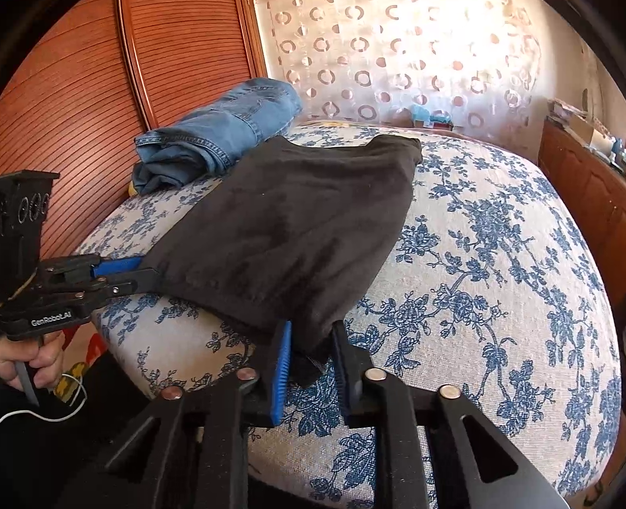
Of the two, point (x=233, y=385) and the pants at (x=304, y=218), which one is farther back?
The pants at (x=304, y=218).
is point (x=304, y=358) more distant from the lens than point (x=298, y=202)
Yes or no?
No.
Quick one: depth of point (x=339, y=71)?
164.8 cm.
